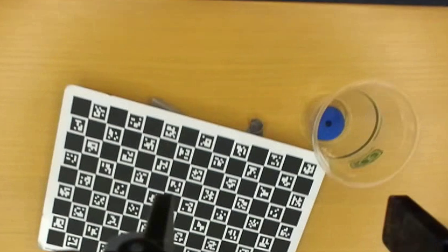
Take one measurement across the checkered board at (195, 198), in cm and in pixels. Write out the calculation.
Actual size ≈ 30.2 cm
Edge pixels: (51, 165), (305, 223)
Apparent size = √((305 - 51)² + (223 - 165)²) = 261 px
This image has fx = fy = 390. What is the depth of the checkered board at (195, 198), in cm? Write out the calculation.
Depth = focal length × actual size / apparent size = 390 × 30.2 / 261 = 45.1 cm
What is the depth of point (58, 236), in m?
0.468
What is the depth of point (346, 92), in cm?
43.9
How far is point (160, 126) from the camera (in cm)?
43.4
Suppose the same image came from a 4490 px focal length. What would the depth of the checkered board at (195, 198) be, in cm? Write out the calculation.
Depth = focal length × actual size / apparent size = 4490 × 30.2 / 261 = 519.5 cm
